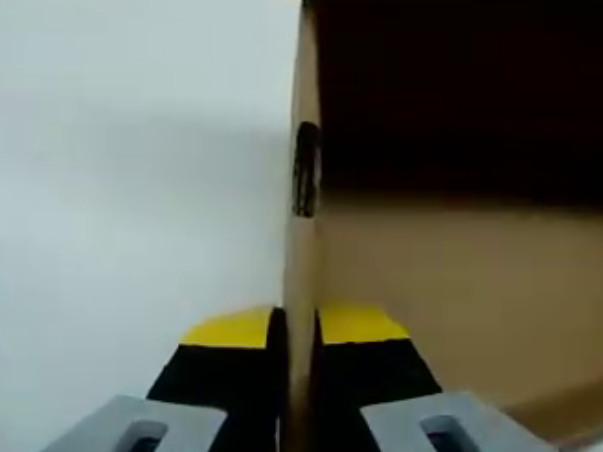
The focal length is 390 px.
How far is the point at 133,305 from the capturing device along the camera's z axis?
0.534 feet

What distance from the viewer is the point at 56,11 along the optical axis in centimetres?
24.3

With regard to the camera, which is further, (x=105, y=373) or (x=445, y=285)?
(x=445, y=285)

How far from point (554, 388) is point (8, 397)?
0.263 m

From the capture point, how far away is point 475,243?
7.24 inches

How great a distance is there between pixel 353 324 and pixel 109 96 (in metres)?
0.202

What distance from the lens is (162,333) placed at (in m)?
0.159

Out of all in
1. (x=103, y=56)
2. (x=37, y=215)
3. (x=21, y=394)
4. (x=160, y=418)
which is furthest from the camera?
(x=103, y=56)

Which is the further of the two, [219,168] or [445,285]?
[219,168]

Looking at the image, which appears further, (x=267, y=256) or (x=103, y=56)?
(x=103, y=56)

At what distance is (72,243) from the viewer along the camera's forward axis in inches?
6.71

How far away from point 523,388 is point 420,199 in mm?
114

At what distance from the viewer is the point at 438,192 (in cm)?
19.4

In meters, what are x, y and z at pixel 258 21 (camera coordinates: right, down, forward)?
(-0.031, -0.145, 0.249)

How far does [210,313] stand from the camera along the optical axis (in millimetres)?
166

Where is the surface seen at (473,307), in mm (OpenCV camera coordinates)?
(80, 42, 171)

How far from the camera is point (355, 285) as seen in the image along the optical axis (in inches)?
6.82

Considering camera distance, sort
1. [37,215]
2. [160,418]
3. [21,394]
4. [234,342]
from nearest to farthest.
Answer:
[160,418], [234,342], [21,394], [37,215]

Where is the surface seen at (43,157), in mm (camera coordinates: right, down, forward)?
(-149, -32, 187)

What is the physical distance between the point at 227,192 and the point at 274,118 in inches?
2.12

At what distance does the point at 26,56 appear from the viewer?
0.219 meters

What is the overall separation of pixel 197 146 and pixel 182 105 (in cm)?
3.2
